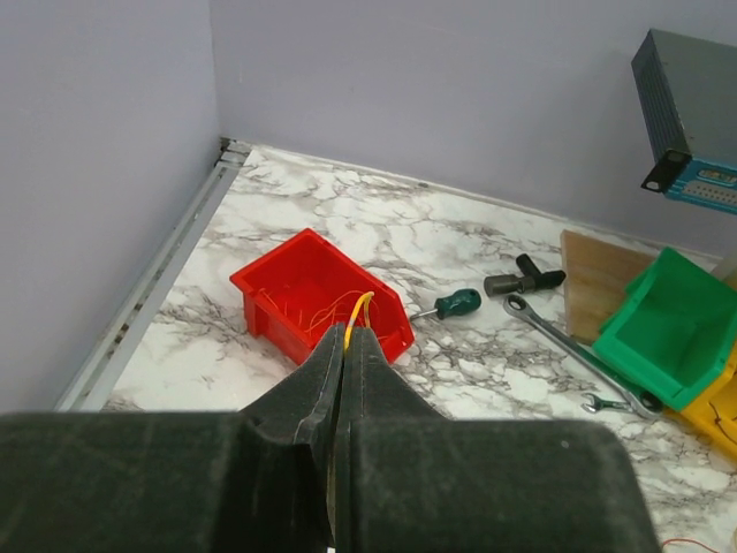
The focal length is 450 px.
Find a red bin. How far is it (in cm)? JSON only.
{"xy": [311, 294], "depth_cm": 57.1}
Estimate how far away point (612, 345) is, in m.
0.551
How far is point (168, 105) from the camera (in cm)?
57.4
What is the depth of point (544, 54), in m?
0.607
